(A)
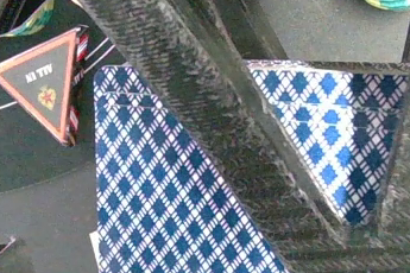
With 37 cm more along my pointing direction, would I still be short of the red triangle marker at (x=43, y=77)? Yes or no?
No.
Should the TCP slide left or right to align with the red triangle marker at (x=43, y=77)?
Left.
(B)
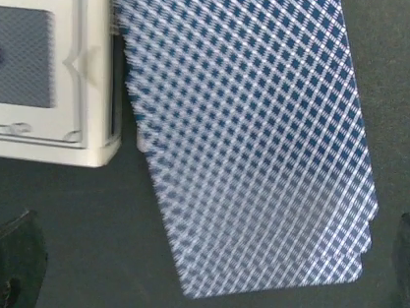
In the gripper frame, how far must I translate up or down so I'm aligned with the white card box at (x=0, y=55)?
Up: 3.6 cm.
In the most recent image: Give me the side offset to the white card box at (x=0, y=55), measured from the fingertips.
Left: 6.4 cm.
